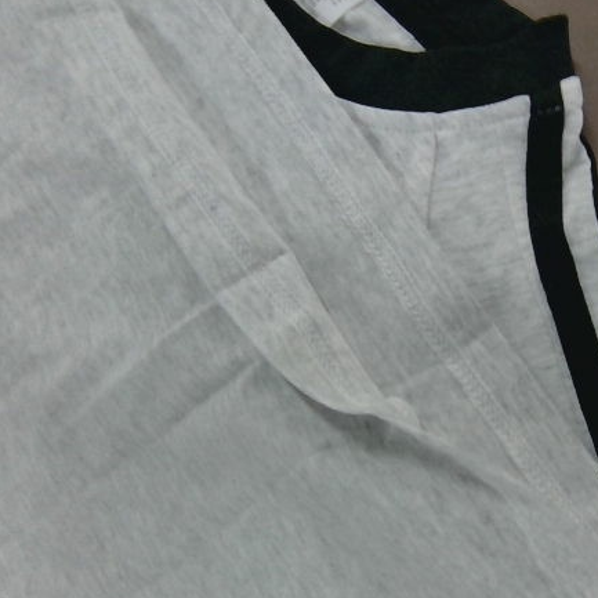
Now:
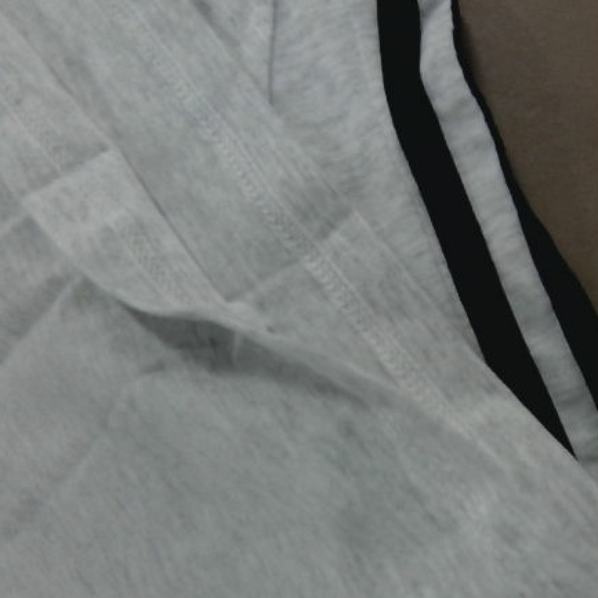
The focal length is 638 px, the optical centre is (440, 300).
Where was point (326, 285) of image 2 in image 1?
[466, 385]
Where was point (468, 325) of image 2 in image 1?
[587, 431]
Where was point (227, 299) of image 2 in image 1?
[380, 388]
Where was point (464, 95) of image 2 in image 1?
out of view
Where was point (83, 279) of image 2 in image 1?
[262, 363]
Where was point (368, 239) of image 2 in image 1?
[505, 351]
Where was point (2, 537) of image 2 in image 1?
[172, 569]
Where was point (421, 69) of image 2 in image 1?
[564, 220]
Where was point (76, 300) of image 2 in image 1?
[255, 380]
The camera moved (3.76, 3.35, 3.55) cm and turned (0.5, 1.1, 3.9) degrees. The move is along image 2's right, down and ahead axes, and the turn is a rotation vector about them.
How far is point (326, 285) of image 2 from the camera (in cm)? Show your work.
Match in image 1: (466, 385)
Lens distortion: small
Without the rotation = (466, 385) rotated by (-0.5, -1.1, -3.9) degrees = (460, 389)
Shift in x = 460 - 326 = 134 px
Pixels from centre = 460 - 440 = 20 px
Depth = (focal length · move right - pixels from centre · move ahead) / shift = (638 · 3.76 - 20 · 3.55) / 134 = (2398.88 - 71) / 134 = 2327.88 / 134 = 17.4 cm
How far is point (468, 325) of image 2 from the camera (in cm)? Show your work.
Match in image 1: (587, 431)
Lens distortion: small
Without the rotation = (587, 431) rotated by (-0.5, -1.1, -3.9) degrees = (583, 426)
Shift in x = 583 - 468 = 115 px
Pixels from centre = 583 - 440 = 143 px
Depth = (focal length · move right - pixels from centre · move ahead) / shift = (638 · 3.76 - 143 · 3.55) / 115 = (2398.88 - 507.65) / 115 = 1891.23 / 115 = 16.4 cm
